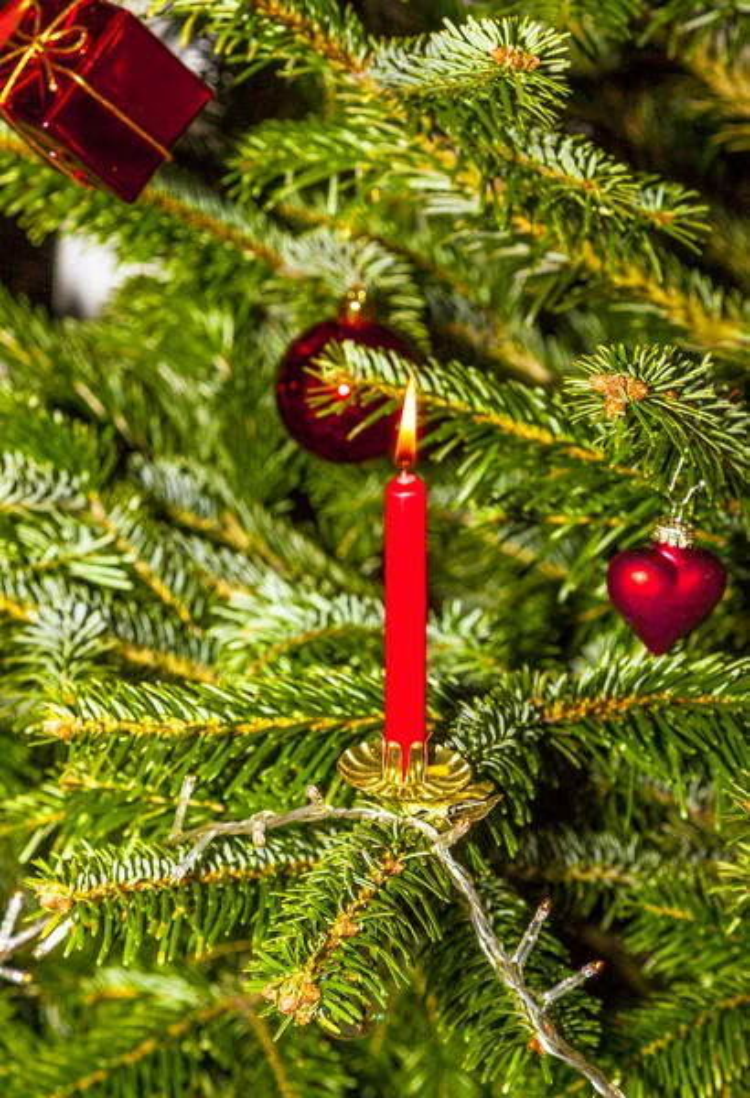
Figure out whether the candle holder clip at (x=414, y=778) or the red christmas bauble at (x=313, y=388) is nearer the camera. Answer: The candle holder clip
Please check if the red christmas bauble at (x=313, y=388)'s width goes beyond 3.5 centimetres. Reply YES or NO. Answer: YES
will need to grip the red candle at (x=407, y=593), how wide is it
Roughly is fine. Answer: 1 centimetre
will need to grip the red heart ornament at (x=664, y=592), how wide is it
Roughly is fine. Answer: 4 centimetres
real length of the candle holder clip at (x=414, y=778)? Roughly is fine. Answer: 5 centimetres
